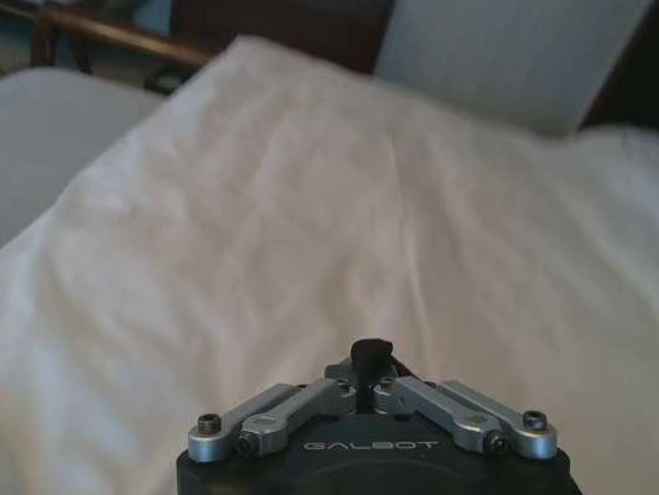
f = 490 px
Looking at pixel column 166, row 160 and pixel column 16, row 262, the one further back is pixel column 166, row 160.
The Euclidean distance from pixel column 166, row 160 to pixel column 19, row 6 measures 226.4 cm.
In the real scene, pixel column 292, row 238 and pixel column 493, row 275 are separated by 26.5 cm, point to point.
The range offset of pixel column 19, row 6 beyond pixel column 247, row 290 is 182.3 cm.
